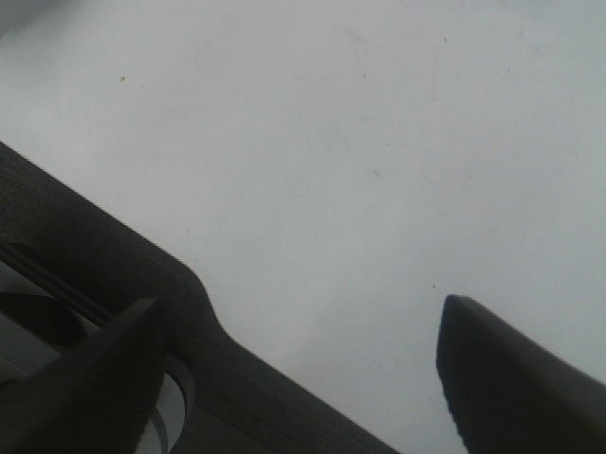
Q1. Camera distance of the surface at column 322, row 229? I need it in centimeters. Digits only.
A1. 35.9

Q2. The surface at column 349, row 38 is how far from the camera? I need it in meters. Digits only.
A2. 0.387

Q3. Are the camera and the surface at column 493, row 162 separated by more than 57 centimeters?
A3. No.

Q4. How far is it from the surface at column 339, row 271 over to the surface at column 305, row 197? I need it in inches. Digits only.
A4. 2.5

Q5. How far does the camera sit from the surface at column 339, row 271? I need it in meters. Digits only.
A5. 0.354

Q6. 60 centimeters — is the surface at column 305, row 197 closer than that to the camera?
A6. Yes.

